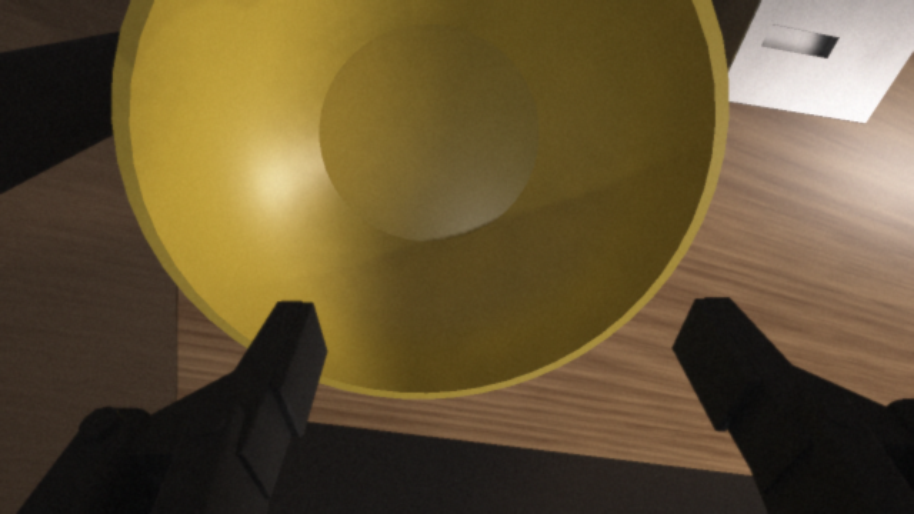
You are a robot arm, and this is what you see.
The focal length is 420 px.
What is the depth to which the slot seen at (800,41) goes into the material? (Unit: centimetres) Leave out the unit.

0.3

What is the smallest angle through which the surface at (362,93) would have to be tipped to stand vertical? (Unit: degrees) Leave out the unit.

90

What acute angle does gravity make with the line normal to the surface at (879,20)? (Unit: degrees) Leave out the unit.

0

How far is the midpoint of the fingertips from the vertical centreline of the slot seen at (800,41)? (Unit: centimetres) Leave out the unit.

13.0

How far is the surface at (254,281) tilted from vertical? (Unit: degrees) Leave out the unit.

21

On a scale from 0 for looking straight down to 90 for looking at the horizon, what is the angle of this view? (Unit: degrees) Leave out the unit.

34

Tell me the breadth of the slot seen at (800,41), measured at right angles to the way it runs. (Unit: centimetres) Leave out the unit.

0.7

